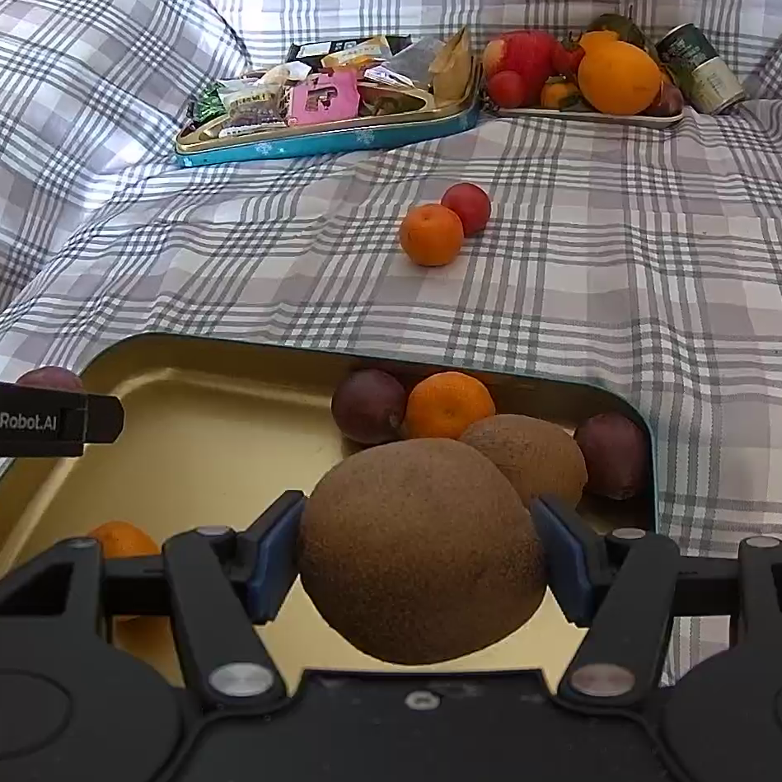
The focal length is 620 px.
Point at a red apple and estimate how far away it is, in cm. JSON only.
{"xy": [472, 205], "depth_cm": 39.3}
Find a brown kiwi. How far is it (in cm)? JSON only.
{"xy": [421, 559], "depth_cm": 10.7}
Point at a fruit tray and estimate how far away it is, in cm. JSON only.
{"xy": [229, 424], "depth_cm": 32.9}
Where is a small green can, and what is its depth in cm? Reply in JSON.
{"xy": [687, 53], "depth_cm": 52.7}
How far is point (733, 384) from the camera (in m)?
0.286
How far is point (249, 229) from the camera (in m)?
0.458
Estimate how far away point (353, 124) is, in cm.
51.9
